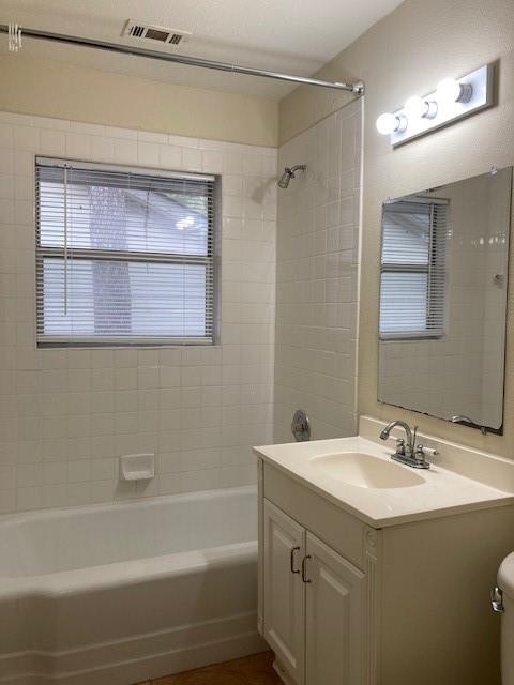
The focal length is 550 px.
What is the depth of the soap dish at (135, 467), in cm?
273.1
